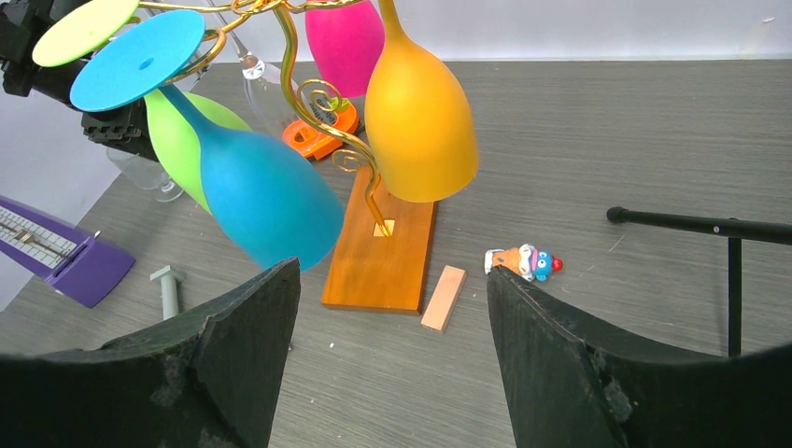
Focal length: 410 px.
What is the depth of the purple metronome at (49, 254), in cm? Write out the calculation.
True size ~ 7.8 cm
Opposite edges: (36, 274), (70, 225)
Size in the image = sqrt((70 - 36)**2 + (274 - 225)**2) = 60 px
Depth = focal length * true size / size in the image = 410 * 7.8 / 60 = 53.3 cm
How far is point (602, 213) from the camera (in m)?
0.469
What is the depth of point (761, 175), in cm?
44.3
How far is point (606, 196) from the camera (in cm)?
47.9
